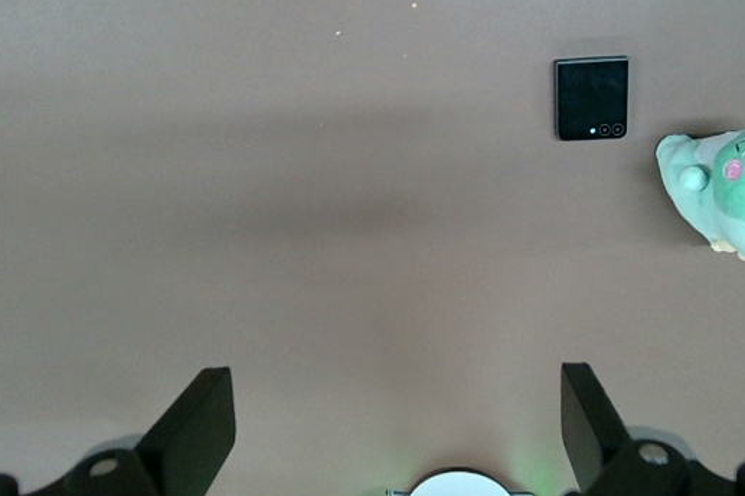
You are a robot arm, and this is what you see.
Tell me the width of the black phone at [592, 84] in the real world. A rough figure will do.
That'd be about 3 in.

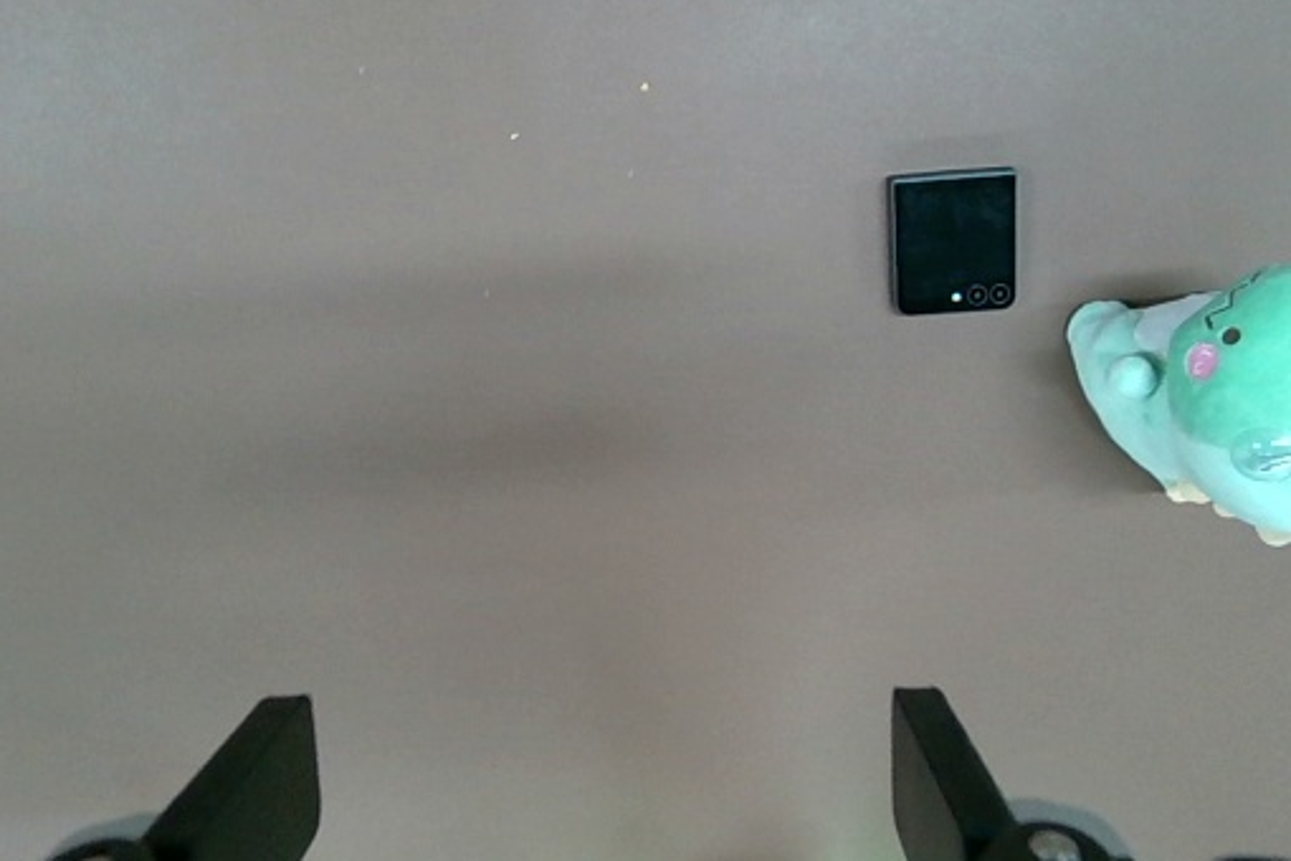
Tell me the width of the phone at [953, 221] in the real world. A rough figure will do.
That'd be about 3 in.

